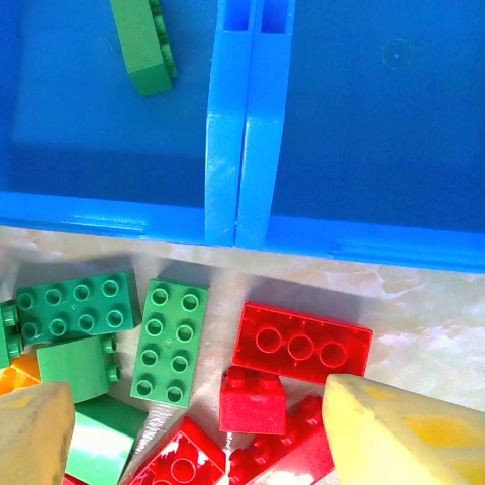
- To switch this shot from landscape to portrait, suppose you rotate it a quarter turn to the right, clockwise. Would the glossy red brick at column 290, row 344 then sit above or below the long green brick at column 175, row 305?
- below
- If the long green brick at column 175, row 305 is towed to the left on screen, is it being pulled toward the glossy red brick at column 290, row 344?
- no
